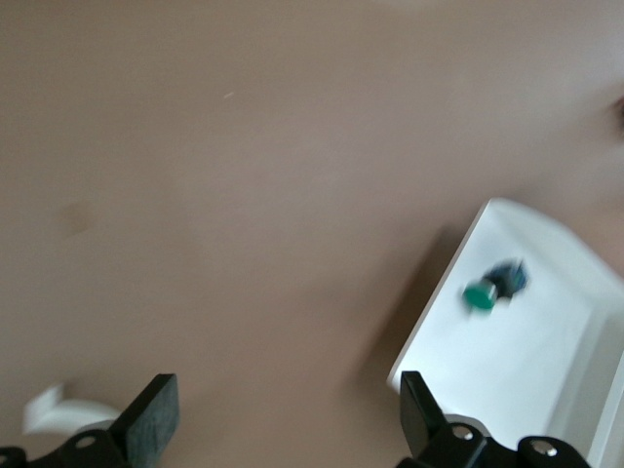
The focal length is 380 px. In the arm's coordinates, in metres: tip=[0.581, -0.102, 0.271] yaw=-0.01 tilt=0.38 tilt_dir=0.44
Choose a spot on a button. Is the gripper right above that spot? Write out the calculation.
Button: at (491, 289)
Spot straight below the gripper: (222, 312)
Gap right in the image ≈ 0.304 m
Gap up in the image ≈ 0.018 m
Image right, in the arm's axes = (cos(yaw), sin(yaw)) = (cos(-0.01), sin(-0.01)) = (1.000, -0.010)
Image up, in the arm's axes = (-sin(yaw), cos(yaw)) = (0.010, 1.000)
Move = gap right × image right + gap up × image up = 0.304 × (1.000, -0.010) + 0.018 × (0.010, 1.000) = (0.304, 0.015) m
New position = tip + move = (0.581, -0.102) + (0.304, 0.015) = (0.885, -0.087) m
Length of the move = √(0.304² + 0.015²) = 0.304 m
Lined up (within 0.02 m)? 0.304 ≥ 0.02, so no
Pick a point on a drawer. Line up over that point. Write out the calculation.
Drawer: at (526, 342)
Spot straight below the gripper: (222, 312)
Gap right in the image ≈ 0.385 m
Gap up in the image ≈ -0.056 m
Image right, in the arm's axes = (cos(yaw), sin(yaw)) = (cos(-0.01), sin(-0.01)) = (1.000, -0.010)
Image up, in the arm's axes = (-sin(yaw), cos(yaw)) = (0.010, 1.000)
Move = gap right × image right + gap up × image up = 0.385 × (1.000, -0.010) + (-0.056) × (0.010, 1.000) = (0.384, -0.060) m
New position = tip + move = (0.581, -0.102) + (0.384, -0.060) = (0.965, -0.162) m
Length of the move = √(0.384² + (-0.060)²) = 0.389 m
Lined up before moving (within 0.02 m)? 0.389 ≥ 0.02, so no
